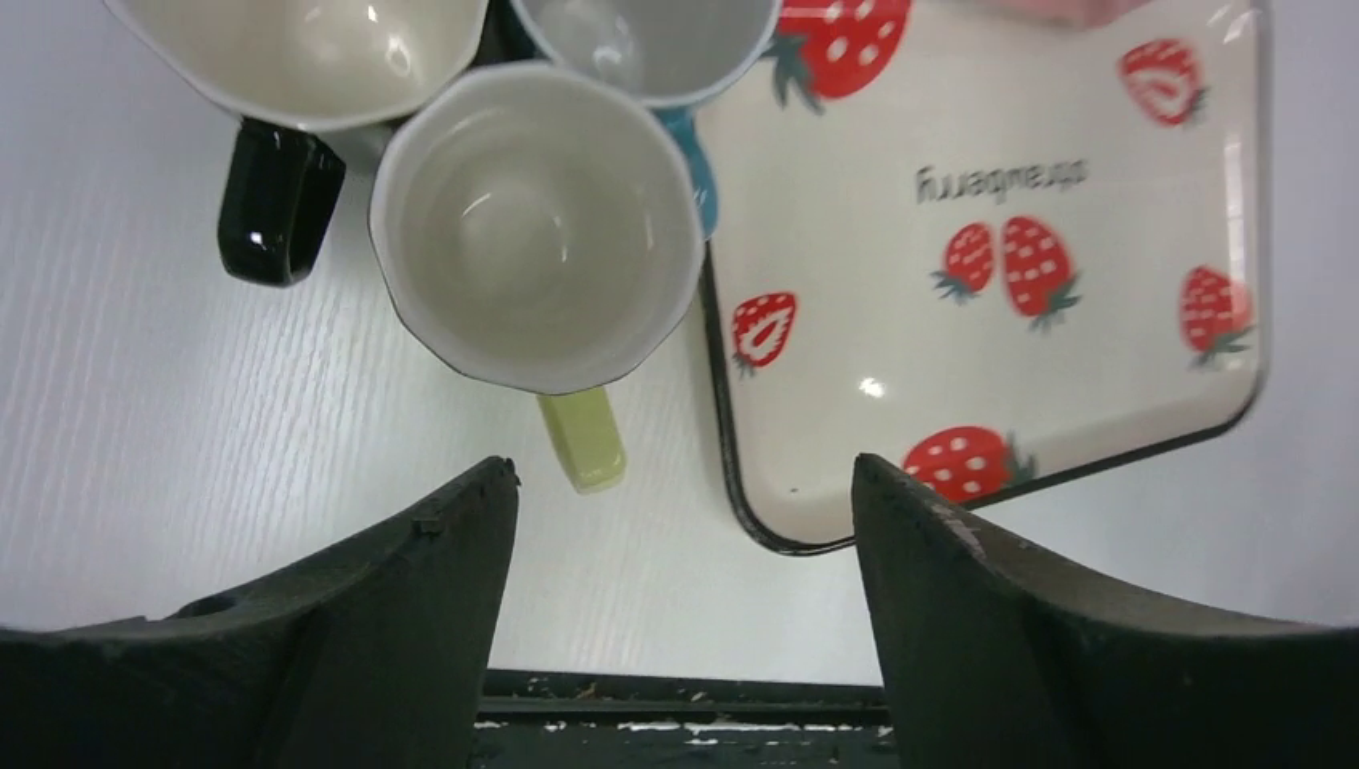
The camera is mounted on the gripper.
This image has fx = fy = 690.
Q1. If this picture were rotated 180 degrees, would the black handle end up to the right or left of the yellow-green mug @ 537,225?
A1. right

Q2. If the camera photo were rotated 180 degrees, which side of the black handle would the blue mug @ 641,40 appear on: right or left?
A2. left

Q3. If the camera's view of one object were obstructed by the other after lining them up, which would be getting obstructed, the black handle or the yellow-green mug @ 537,225?
A3. the yellow-green mug

Q4. If the black handle and the yellow-green mug @ 537,225 were towed in a line straight toward the camera, would the yellow-green mug @ 537,225 be in front?
A4. no

Q5. If this image were split down the middle into two tiles, which tile would hold the part of the strawberry tray @ 1106,369, right or left?
A5. right

